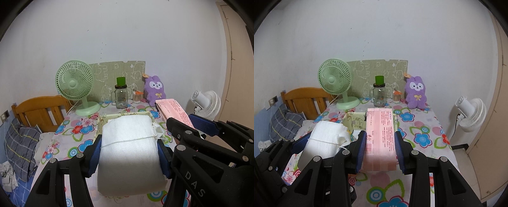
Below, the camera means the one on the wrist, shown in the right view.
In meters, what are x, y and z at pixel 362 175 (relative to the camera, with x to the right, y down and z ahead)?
(-0.054, 0.202, 0.249)

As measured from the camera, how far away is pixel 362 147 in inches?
3.78

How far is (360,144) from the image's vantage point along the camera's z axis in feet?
0.30

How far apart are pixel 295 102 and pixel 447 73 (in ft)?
5.04

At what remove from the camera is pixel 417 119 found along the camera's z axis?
1.598 feet

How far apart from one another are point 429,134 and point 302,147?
17.30 inches

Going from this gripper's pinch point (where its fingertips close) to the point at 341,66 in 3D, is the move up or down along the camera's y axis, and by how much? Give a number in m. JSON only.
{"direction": "up", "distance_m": 0.255}

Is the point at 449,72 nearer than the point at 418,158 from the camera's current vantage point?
No

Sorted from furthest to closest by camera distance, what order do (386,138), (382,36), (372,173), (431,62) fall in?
(431,62) > (382,36) > (372,173) > (386,138)

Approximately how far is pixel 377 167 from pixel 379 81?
49.9cm

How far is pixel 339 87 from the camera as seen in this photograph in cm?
49.5

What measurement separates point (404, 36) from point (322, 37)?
0.62 m

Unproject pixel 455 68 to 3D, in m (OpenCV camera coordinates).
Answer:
(0.577, -0.309, 0.540)

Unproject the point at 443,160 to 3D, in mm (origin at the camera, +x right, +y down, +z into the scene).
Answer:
(54, 43, 62)

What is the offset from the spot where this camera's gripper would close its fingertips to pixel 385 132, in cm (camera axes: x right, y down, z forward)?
(0.6, -0.6, -0.6)

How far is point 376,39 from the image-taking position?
20.86 inches

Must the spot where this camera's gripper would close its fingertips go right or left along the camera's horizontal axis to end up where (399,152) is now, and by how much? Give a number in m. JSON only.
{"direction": "right", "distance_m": 0.017}

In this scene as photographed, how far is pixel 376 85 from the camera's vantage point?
552 mm

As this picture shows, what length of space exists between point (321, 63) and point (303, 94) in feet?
1.30

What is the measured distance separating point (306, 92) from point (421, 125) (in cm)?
100.6

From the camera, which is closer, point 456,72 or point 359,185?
point 359,185

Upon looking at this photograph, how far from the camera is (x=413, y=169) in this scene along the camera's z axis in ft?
0.21

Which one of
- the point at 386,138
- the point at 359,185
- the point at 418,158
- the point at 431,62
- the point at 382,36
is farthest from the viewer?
the point at 431,62

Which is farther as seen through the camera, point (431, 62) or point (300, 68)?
point (300, 68)

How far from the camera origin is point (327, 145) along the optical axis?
3.99 inches

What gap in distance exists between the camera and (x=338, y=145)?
0.10 metres

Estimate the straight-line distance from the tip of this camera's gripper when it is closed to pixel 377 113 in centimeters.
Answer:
3.4
